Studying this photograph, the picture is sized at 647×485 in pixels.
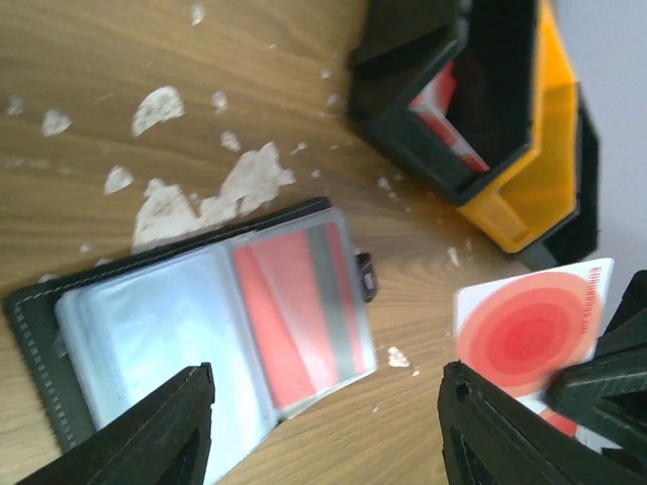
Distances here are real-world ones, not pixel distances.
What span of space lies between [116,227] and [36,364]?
53mm

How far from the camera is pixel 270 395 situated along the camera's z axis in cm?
19.3

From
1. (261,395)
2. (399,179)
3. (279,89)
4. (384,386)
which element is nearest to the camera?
(261,395)

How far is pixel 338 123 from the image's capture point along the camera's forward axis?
0.247m

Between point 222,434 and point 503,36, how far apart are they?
337mm

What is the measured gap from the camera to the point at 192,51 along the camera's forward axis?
0.581ft

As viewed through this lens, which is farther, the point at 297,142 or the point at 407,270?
the point at 407,270

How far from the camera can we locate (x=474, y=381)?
0.079 m

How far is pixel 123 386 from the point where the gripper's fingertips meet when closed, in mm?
86

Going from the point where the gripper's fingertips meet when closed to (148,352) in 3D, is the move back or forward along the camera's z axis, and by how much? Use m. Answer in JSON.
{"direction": "forward", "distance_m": 0.052}

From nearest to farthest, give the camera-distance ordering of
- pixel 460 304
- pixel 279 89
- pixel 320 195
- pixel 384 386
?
pixel 460 304, pixel 279 89, pixel 320 195, pixel 384 386

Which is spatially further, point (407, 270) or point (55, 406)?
point (407, 270)

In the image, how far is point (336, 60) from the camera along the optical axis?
24.8 cm

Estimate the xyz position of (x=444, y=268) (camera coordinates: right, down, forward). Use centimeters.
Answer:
(10.5, 1.8, 34.0)

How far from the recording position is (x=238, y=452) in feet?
0.578

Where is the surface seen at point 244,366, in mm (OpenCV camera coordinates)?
(-36, 55, 182)

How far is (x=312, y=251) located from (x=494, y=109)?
7.72 inches

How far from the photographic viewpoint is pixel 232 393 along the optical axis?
176 millimetres

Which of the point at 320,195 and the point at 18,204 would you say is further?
the point at 320,195

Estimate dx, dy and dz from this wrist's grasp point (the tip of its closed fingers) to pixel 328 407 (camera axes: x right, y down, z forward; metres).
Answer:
(0.003, 0.060, 0.137)

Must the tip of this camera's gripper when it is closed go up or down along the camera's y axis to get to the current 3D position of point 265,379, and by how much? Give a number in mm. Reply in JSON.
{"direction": "down", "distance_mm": 30}

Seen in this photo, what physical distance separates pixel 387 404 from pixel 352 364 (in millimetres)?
84

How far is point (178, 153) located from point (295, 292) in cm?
8.3

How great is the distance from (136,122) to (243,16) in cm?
8.4

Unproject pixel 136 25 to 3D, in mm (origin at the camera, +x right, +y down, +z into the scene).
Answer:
(-75, -90, 160)

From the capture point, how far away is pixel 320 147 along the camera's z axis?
0.235 metres

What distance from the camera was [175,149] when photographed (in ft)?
0.558
